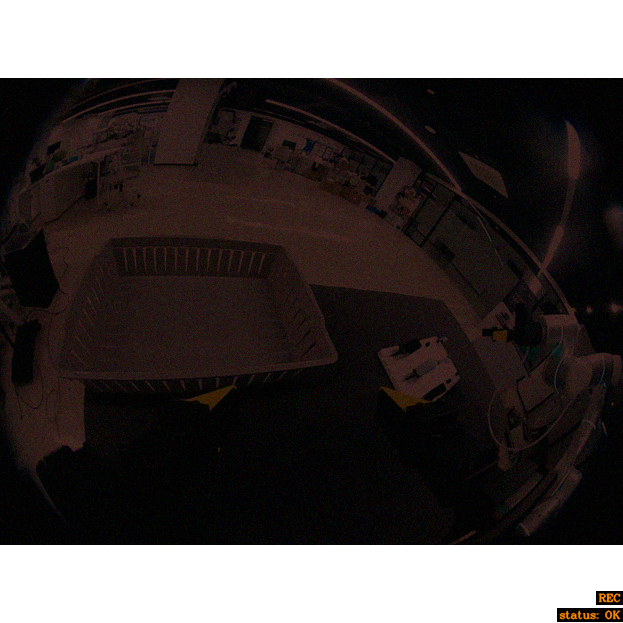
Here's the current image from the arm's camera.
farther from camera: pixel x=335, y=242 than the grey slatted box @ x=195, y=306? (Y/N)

Y

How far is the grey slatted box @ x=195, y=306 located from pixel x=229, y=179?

379 cm

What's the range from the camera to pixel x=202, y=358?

24 cm

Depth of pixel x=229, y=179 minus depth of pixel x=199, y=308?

258 cm

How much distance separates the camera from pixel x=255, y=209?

246 cm

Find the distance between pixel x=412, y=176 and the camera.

477 cm

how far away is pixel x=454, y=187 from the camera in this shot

406 cm

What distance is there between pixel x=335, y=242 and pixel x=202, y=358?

256 cm

